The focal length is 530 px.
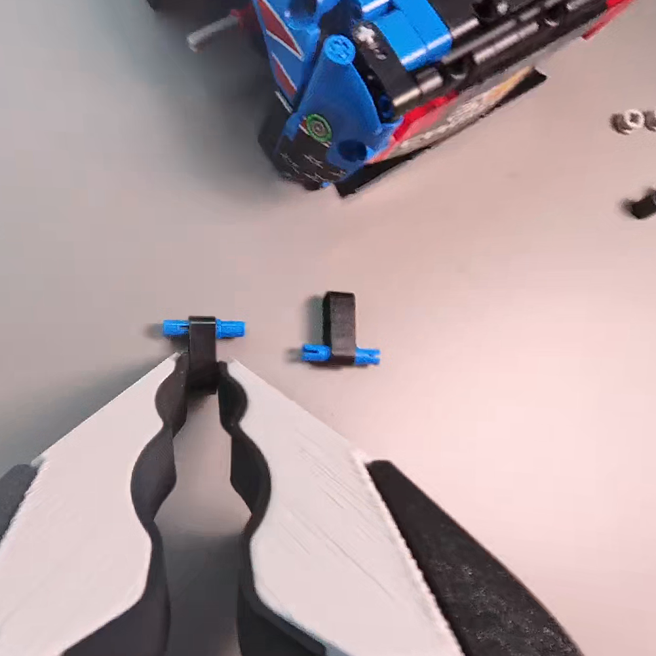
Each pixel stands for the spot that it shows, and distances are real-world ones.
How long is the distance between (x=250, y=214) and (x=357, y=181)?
37 mm

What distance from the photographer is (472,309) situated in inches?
7.48

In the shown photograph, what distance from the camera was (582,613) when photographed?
171 millimetres

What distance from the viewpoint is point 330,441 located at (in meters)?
0.10

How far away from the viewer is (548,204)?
21.2cm

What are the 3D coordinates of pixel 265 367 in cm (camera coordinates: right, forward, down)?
(-2.0, 16.0, 1.2)

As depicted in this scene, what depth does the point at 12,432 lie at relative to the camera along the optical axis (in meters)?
0.13

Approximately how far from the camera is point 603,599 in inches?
6.90

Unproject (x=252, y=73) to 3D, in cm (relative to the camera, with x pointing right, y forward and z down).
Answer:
(-2.8, 18.8, -8.2)

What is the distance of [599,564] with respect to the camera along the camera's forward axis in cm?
17.8

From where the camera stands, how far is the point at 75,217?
153 mm

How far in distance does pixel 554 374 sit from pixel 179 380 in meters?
0.13

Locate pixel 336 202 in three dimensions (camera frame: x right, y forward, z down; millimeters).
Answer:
(0, 185, -39)

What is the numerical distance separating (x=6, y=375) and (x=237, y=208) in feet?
0.28

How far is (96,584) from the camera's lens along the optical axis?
0.207 ft
